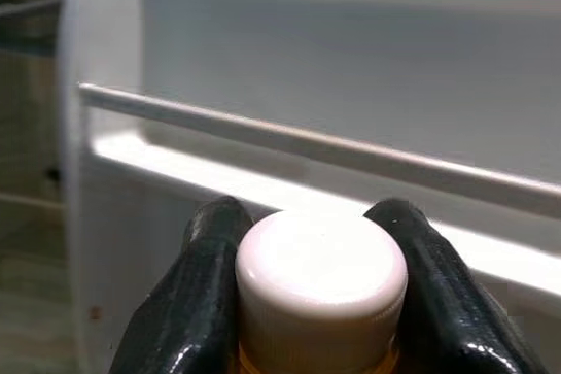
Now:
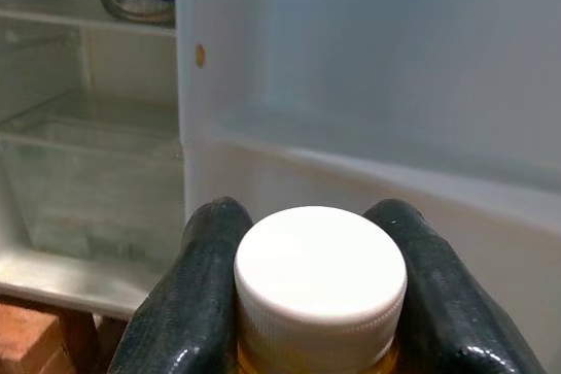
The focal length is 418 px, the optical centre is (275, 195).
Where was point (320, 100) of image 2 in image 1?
hidden
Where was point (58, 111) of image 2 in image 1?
[17, 245]
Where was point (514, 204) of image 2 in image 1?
out of view
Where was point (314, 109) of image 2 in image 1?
hidden
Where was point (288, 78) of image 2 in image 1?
hidden
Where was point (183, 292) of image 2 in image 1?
on the gripper
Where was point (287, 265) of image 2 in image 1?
moved
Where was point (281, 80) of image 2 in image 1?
hidden
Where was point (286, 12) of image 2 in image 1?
hidden
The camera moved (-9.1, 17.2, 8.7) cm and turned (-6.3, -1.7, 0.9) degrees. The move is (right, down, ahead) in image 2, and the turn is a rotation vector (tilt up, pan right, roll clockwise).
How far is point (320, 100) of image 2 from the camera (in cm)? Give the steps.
Match in image 1: hidden, so can't triangulate
Estimated depth ≈ 32.9 cm
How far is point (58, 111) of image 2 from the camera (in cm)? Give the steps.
Match in image 1: (17, 245)
Lens distortion: small
Without the rotation = (17, 245) rotated by (6.3, 1.7, -0.9) degrees = (36, 202)
Disparity in y = 202 - 111 = 91 px
Pixels from centre = 202 - 195 = 7 px
Depth = (focal length * move down - pixels from centre * move ahead) / disparity = (418 * 17.2 - 7 * 8.7) / 91 = (7189.6 - 60.9) / 91 = 7128.7 / 91 = 78.3 cm
